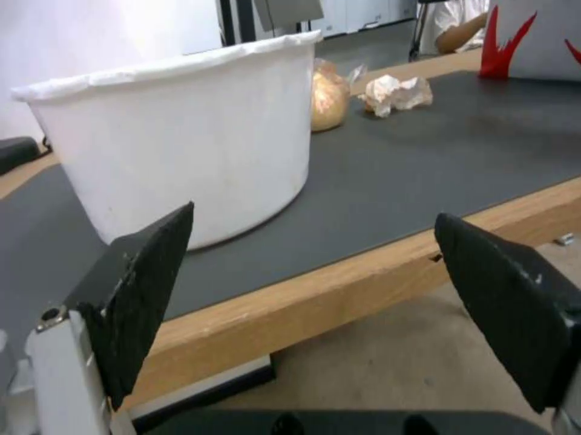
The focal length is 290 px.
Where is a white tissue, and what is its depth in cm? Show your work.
Pixel: (386, 94)
Endpoints: (365, 101), (428, 84)
Span in the image = sqrt((428 - 365)^2 + (101 - 84)^2) = 65 px
Actual span: about 8.6 cm
Depth = focal length * actual span / span in the image = 290 * 8.6 / 65 = 38.4 cm
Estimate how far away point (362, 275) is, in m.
0.162
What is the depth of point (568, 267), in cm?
121.7
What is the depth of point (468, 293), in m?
0.098
